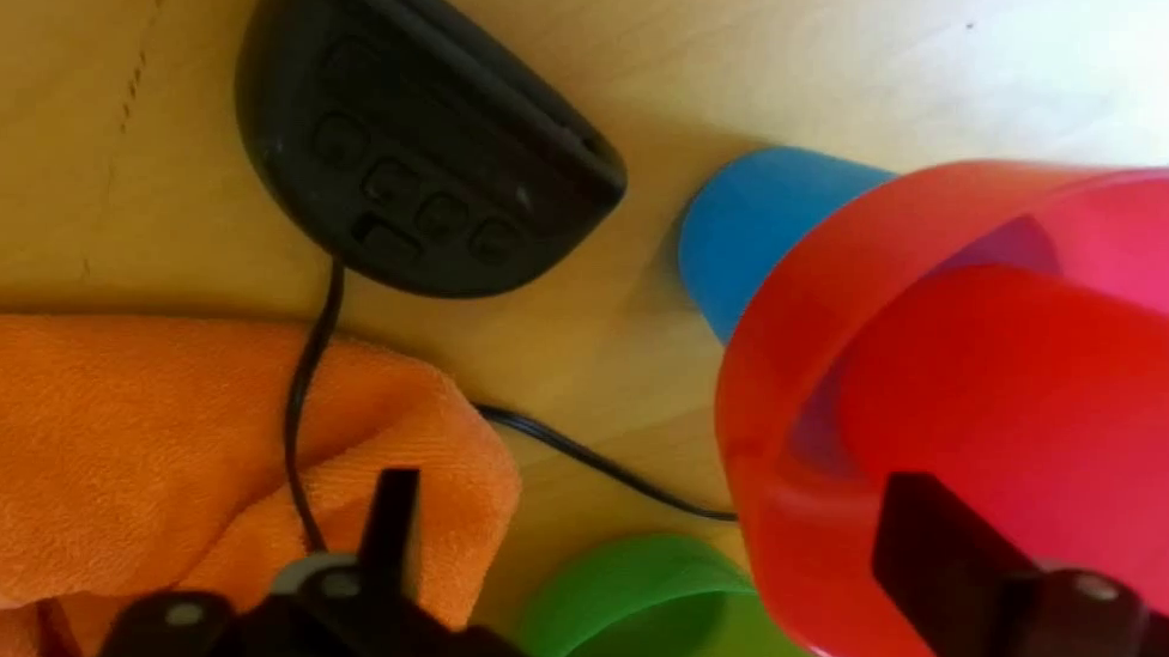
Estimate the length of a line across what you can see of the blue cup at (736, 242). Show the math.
Physical span: about 5.4 cm
Endpoints: (686, 292), (825, 155)
Span in pixels = sqrt((825 - 686)^2 + (292 - 155)^2) = 195 px
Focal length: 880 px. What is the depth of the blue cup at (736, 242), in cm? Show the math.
Distance = focal length * physical span / span in pixels = 880 * 5.4 / 195 = 24.4 cm
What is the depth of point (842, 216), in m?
0.173
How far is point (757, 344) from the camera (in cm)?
17.1
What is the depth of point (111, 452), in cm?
24.2
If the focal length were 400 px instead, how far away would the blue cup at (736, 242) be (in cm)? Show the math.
Distance = focal length * physical span / span in pixels = 400 * 5.4 / 195 = 11.1 cm
